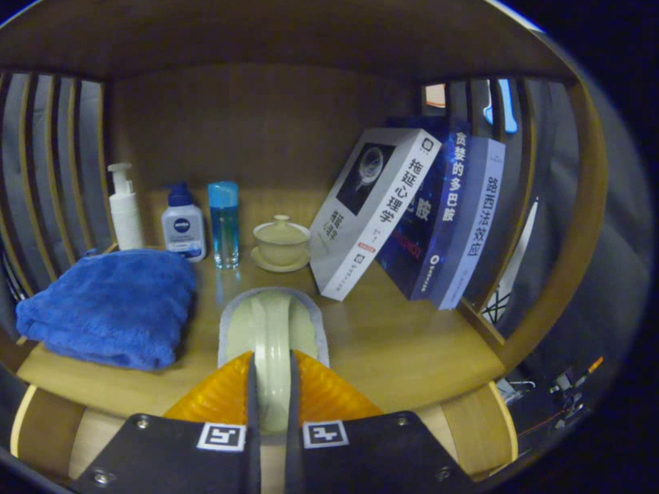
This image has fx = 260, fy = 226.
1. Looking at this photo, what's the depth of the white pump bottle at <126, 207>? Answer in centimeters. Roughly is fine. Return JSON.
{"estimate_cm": 30}
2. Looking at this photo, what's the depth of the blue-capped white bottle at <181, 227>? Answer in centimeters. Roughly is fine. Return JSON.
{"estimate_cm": 34}
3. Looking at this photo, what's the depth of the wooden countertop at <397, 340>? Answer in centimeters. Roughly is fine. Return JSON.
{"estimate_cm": 28}
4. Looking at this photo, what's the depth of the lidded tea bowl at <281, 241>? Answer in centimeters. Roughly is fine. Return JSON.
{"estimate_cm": 35}
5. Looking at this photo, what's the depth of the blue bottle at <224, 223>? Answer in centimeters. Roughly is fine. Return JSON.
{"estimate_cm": 34}
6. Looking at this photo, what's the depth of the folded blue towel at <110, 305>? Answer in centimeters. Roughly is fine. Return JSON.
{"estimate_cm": 17}
